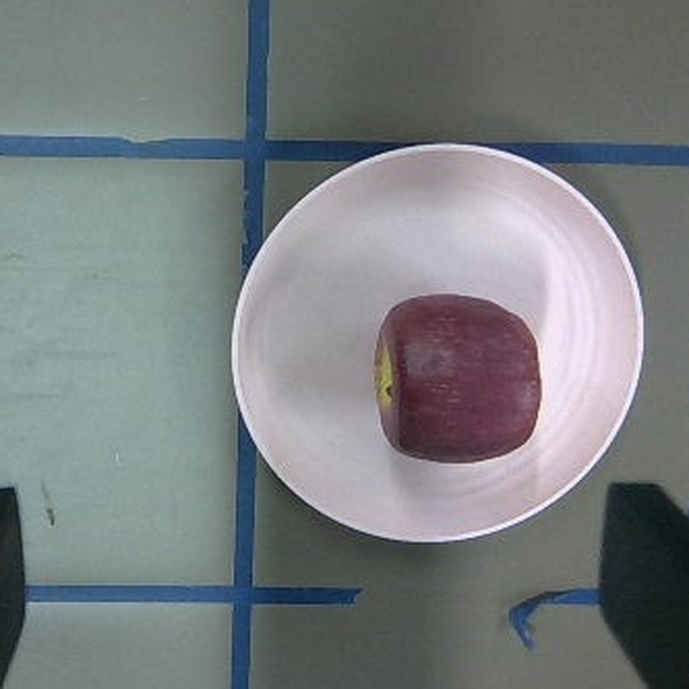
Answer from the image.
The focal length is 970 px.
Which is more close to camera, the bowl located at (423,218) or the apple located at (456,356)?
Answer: apple
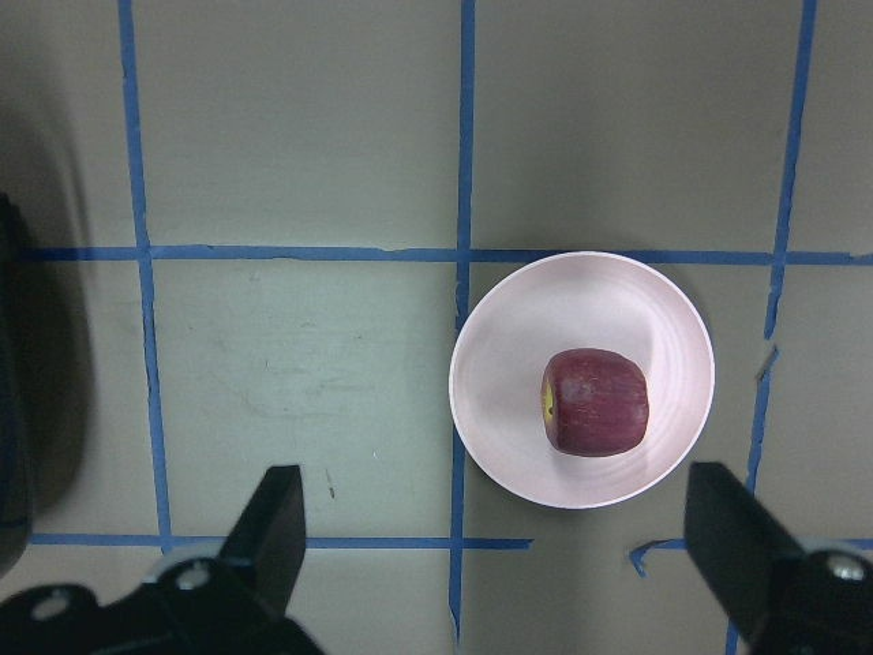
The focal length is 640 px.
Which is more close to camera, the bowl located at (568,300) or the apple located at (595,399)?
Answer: apple
